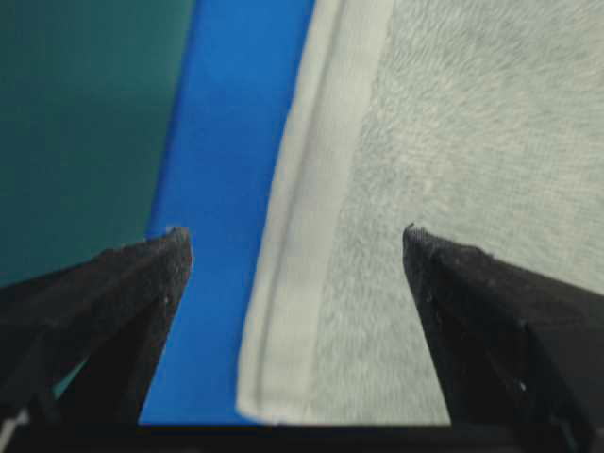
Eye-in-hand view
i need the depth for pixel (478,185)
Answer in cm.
19.4

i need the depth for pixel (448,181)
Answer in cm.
19.6

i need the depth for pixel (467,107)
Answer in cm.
19.0

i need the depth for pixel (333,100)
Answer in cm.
20.2

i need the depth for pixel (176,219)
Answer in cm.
22.8

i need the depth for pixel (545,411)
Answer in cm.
8.7

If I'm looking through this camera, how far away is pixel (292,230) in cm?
21.6

